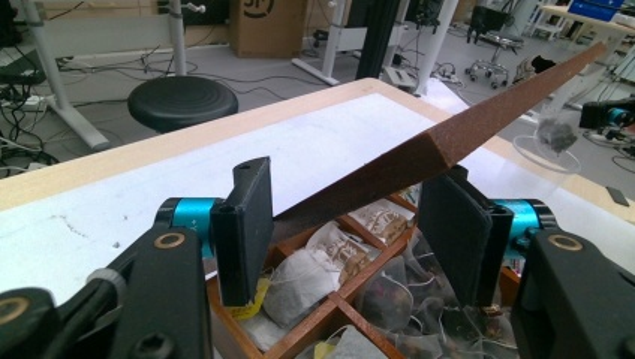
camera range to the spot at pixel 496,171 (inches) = 19.2
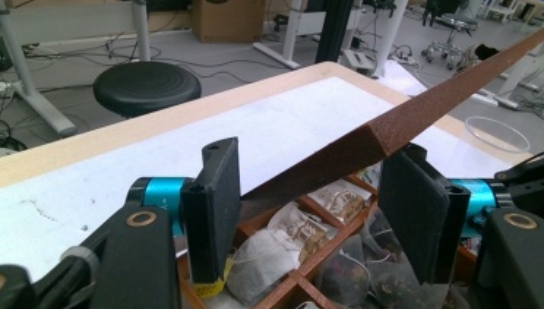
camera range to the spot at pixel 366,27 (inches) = 123.1
